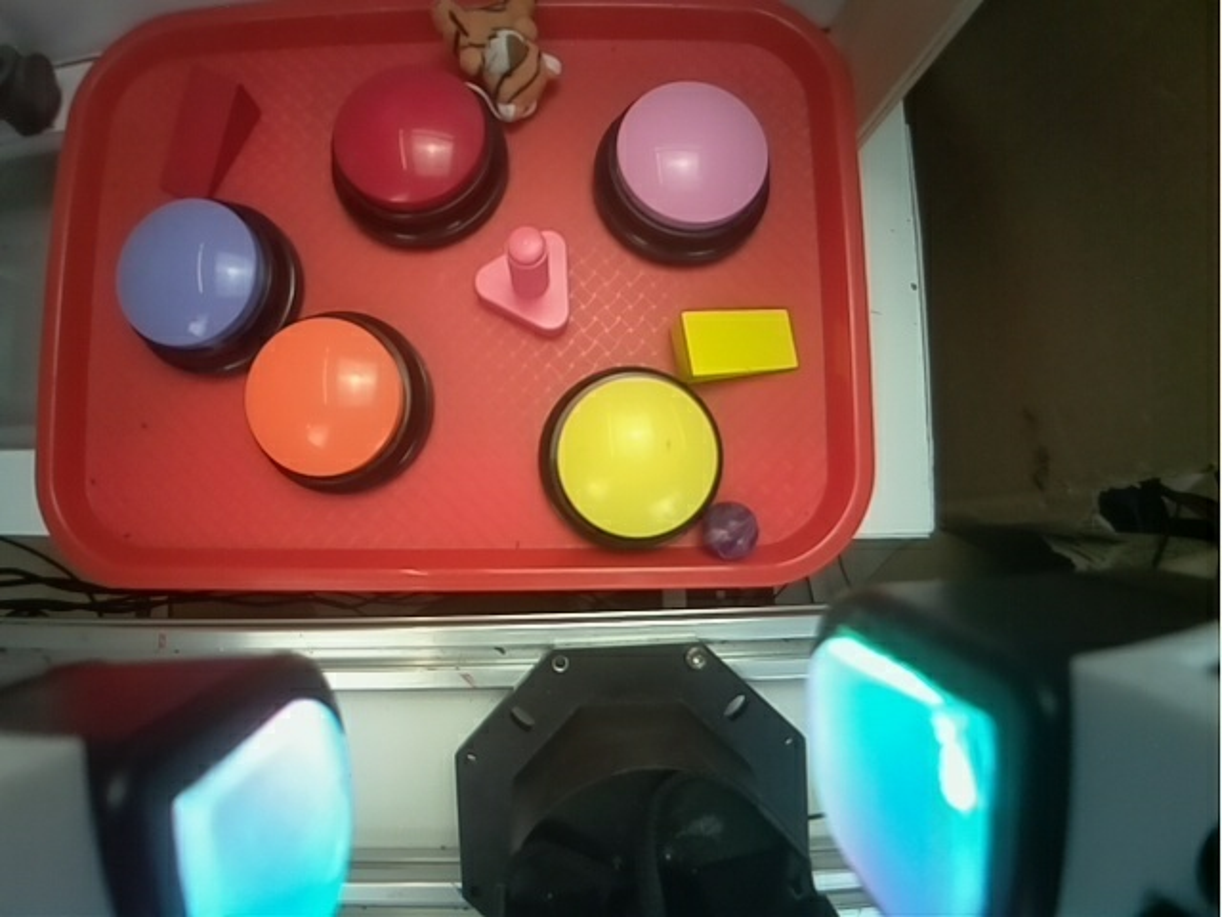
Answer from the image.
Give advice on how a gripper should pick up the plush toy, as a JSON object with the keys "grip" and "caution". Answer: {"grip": "close gently around the middle of its body", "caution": "avoid pulling on its limbs or tail"}
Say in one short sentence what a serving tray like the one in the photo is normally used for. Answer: It is normally used for carrying food and dishes.
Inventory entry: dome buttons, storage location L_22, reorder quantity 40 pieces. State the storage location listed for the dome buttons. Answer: Location L_22
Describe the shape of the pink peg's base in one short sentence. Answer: The base is a triangle with rounded corners.
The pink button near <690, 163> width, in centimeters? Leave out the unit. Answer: 7.3
